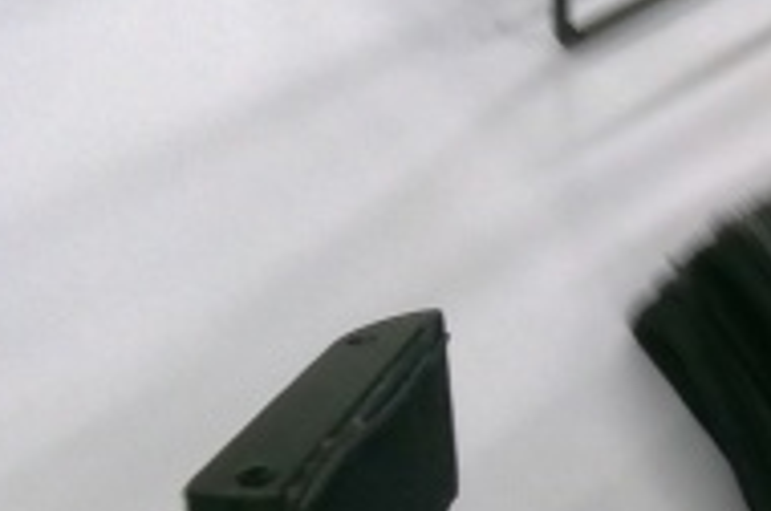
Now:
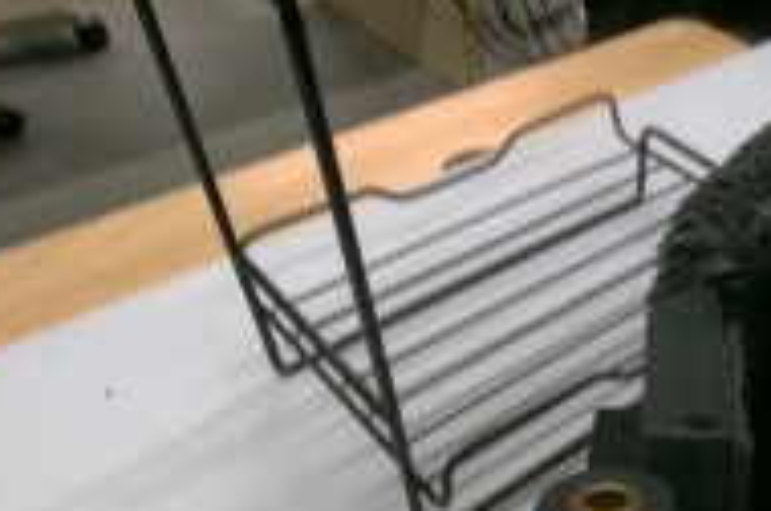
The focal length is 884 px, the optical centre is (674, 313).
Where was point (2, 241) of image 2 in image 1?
out of view
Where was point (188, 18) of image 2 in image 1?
out of view
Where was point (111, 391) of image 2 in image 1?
out of view
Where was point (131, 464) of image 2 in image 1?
out of view
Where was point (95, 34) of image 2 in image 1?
out of view
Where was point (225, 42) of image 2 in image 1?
out of view
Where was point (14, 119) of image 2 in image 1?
out of view
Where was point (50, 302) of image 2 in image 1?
out of view
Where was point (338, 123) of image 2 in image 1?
out of view
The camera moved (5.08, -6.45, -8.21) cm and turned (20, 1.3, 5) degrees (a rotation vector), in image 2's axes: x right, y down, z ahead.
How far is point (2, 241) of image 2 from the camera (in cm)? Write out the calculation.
Match in image 1: out of view, so can't triangulate
Depth ~ 132.1 cm
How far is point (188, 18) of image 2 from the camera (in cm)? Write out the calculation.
Match in image 1: out of view, so can't triangulate
Depth ~ 188.3 cm
